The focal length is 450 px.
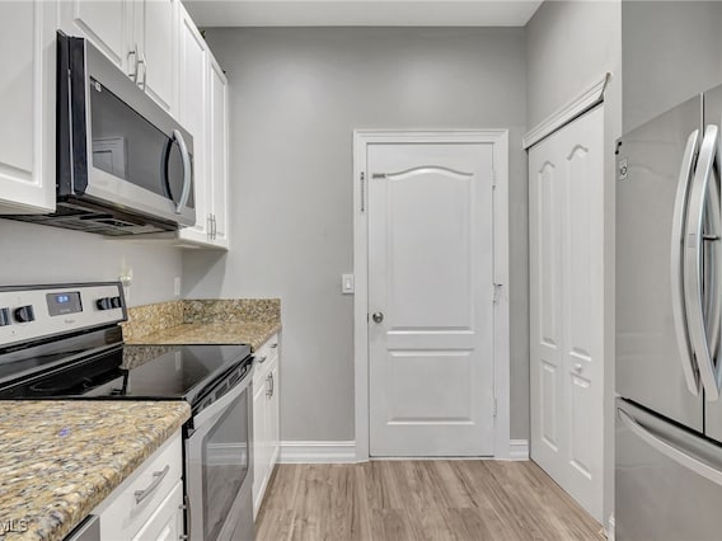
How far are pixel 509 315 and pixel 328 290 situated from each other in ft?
3.85

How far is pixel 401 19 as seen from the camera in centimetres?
286

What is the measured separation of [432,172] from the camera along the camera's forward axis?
2948 millimetres

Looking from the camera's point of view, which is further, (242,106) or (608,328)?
(242,106)

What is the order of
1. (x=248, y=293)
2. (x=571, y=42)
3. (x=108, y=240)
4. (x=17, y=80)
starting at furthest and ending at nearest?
(x=248, y=293)
(x=571, y=42)
(x=108, y=240)
(x=17, y=80)

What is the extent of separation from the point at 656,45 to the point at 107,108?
208 cm

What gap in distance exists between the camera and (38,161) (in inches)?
40.5

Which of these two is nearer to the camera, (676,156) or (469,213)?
(676,156)

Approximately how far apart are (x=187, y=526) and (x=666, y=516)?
1382mm

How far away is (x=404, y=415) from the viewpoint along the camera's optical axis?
293cm

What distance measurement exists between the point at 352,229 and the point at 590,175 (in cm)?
138

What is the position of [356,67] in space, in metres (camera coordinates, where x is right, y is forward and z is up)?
(-0.03, 2.94, 1.31)

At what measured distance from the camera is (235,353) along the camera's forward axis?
1738 millimetres

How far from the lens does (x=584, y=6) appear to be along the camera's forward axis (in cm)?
221

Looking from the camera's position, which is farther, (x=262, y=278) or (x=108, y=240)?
(x=262, y=278)

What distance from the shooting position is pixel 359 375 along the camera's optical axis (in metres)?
2.92

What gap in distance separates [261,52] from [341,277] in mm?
1542

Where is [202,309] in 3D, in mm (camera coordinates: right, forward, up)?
(-1014, 2870, -248)

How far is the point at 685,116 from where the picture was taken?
132cm

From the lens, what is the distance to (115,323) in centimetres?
182

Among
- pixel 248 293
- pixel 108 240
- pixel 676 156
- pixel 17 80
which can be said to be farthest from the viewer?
pixel 248 293

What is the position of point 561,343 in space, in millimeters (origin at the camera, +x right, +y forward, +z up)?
(1081, 2491, -396)

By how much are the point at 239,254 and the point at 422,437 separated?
167 centimetres
